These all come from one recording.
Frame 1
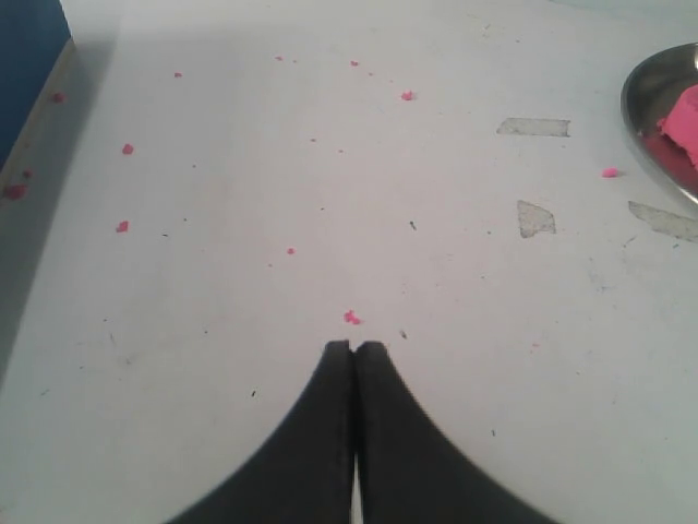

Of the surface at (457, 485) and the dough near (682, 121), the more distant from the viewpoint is the dough near (682, 121).
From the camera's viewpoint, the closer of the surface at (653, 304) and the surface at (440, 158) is the surface at (653, 304).
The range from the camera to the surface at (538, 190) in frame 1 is 12.7 inches.
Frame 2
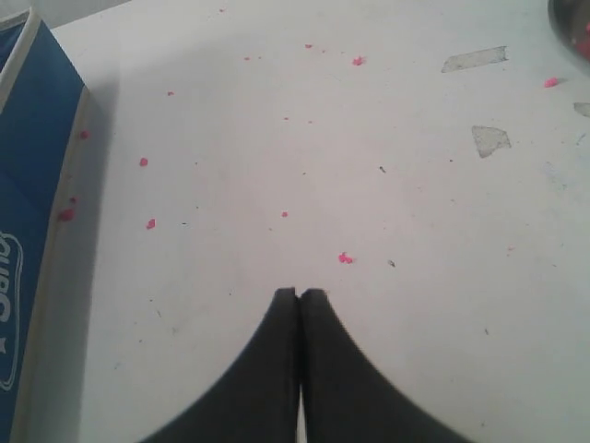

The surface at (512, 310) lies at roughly 8.5 inches from the camera.
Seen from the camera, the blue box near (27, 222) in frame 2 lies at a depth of 11.7 inches.
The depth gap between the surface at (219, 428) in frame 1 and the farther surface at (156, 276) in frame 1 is 2.1 inches.
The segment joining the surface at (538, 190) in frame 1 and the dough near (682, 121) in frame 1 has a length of 3.5 inches.
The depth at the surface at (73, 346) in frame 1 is 9.7 inches.
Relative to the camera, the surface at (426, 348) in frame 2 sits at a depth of 8.4 inches.
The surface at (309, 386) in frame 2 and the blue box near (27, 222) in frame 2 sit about 11.0 inches from each other.
